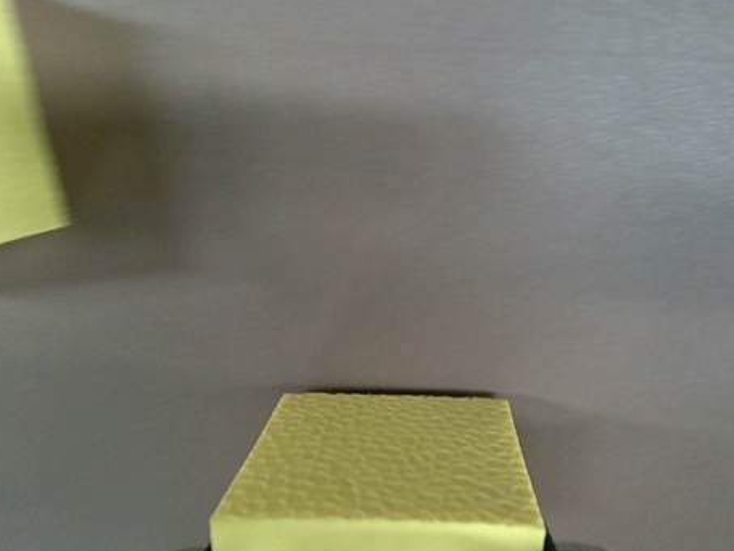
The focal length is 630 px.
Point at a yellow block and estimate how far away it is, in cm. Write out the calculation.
Position in the image: (379, 527)
Edges: (211, 529), (544, 529)
Size in the image = 544 - 211 = 333 px
Actual size ≈ 5.7 cm
Distance = focal length * actual size / size in the image = 630 * 5.7 / 333 = 10.8 cm
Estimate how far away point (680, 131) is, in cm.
15.3
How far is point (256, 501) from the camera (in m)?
0.11
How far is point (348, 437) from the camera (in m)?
0.14
